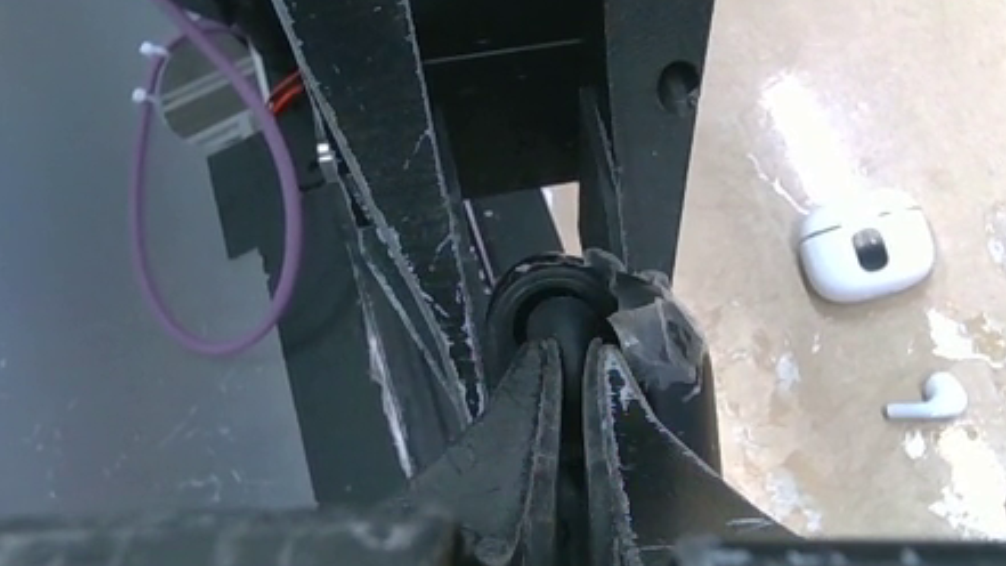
In this picture, how far from the camera is the white charging case near 867,245?
Options: 37.3 centimetres | 60.3 centimetres
=> 37.3 centimetres
How far should the jaws open to grab the white charging case near 867,245?
Options: 5.3 centimetres | 2.5 centimetres | 1.1 centimetres | 11.4 centimetres
=> 5.3 centimetres
